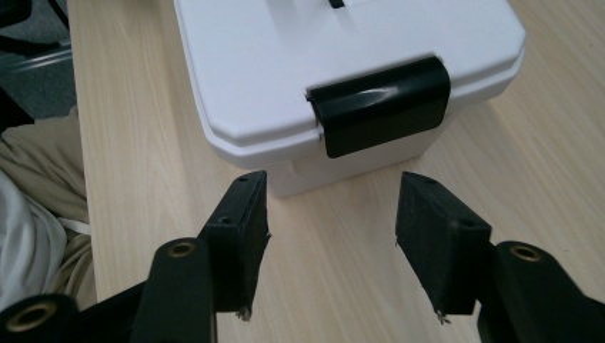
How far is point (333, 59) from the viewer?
0.516 ft

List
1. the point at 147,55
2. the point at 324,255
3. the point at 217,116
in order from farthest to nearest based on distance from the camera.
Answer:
the point at 147,55
the point at 324,255
the point at 217,116

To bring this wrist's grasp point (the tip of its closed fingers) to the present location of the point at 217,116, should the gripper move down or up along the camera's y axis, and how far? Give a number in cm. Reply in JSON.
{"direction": "up", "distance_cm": 3.5}

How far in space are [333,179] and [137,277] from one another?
7.56 inches

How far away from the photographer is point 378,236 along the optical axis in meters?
0.272

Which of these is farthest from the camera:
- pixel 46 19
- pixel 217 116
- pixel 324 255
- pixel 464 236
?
pixel 46 19

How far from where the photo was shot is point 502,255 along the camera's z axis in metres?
0.066

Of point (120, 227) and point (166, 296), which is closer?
point (166, 296)

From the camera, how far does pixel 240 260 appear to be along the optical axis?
0.240 ft

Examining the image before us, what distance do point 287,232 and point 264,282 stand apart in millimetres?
46

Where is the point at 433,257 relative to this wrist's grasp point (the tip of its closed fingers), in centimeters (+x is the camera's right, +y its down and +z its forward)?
(2.5, 1.4, -3.3)

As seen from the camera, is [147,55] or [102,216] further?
[147,55]

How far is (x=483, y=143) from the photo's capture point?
29.6cm

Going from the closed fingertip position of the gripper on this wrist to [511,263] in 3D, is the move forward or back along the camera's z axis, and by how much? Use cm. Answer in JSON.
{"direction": "back", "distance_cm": 4.9}

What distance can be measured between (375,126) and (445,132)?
0.181m

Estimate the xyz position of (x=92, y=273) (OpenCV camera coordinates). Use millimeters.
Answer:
(-246, 119, 361)

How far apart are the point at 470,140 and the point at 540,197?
0.254 ft

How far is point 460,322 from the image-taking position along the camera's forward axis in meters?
0.248

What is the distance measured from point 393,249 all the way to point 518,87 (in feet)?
0.700

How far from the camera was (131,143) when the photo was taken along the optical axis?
31.1 centimetres

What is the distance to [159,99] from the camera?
32.6cm

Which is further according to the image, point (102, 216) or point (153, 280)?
point (102, 216)

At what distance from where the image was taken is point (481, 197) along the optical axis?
279mm

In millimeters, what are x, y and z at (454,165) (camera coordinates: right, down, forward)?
(144, -7, 290)

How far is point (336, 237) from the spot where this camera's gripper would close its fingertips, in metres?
0.169

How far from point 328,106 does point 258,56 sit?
0.048 m

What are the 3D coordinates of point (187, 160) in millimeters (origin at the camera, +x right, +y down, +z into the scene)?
(-111, -11, 302)
